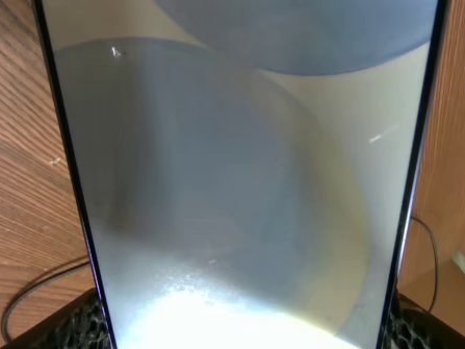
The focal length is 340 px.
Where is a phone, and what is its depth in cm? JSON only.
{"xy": [242, 104], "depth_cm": 6.7}
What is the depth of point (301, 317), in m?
0.087
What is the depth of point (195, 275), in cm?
8.2
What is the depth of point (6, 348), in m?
0.062
